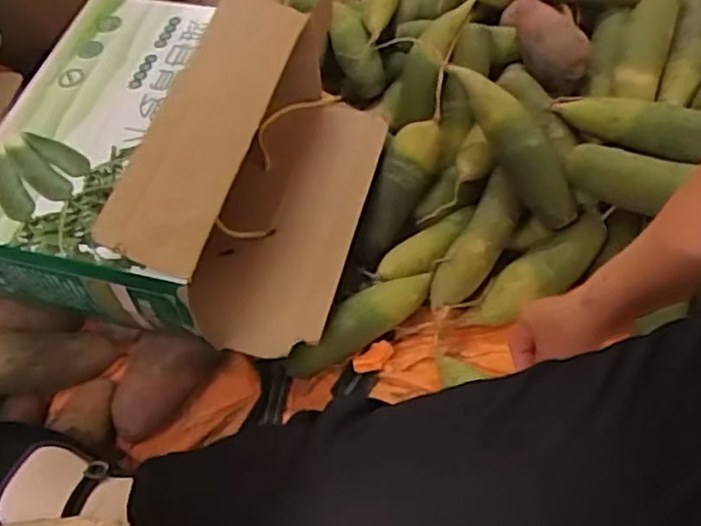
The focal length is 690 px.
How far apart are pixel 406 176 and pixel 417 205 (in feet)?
0.131

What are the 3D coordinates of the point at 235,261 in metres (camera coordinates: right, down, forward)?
(-0.127, -0.002, 0.759)

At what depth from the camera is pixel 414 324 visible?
0.792 m

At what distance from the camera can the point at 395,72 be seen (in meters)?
0.984

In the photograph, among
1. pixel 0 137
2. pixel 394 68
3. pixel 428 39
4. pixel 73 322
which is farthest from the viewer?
pixel 394 68

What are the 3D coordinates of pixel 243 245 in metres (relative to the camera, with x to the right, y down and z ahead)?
(-0.119, -0.020, 0.765)

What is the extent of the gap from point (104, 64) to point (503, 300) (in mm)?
505

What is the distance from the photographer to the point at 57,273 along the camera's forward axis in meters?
0.640

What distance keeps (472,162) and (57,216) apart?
1.528 ft

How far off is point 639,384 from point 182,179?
0.446 meters

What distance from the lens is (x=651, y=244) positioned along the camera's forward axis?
1.552ft

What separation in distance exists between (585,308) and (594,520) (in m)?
0.250

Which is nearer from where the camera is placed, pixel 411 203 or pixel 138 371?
pixel 138 371

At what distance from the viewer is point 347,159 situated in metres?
0.848

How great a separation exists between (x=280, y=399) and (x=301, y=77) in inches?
15.34

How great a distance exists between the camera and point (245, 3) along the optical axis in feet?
2.370

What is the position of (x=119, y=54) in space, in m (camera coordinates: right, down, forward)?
(-0.250, -0.227, 0.745)

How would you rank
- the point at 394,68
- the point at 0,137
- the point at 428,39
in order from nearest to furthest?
the point at 0,137
the point at 428,39
the point at 394,68

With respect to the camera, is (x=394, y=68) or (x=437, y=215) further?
(x=394, y=68)

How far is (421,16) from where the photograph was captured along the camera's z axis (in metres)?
0.957

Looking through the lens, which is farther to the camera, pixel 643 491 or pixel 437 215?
pixel 437 215

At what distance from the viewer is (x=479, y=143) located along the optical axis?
83.7 centimetres

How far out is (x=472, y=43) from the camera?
897 mm
